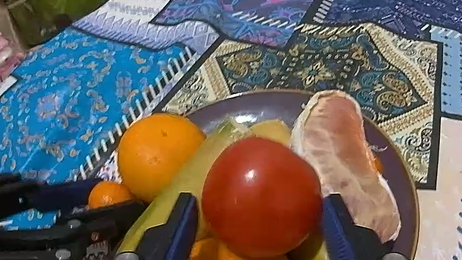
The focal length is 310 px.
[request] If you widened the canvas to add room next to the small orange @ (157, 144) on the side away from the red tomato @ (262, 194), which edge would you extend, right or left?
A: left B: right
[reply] A
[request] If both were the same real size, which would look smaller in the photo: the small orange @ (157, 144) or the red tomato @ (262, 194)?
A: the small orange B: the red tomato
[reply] A
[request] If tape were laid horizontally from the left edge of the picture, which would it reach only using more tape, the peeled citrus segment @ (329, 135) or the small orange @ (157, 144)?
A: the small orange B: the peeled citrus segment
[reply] B
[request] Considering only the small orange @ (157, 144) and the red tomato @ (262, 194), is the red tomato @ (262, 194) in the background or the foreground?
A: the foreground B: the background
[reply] A
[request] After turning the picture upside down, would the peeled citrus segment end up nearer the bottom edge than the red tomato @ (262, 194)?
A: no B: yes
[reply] B
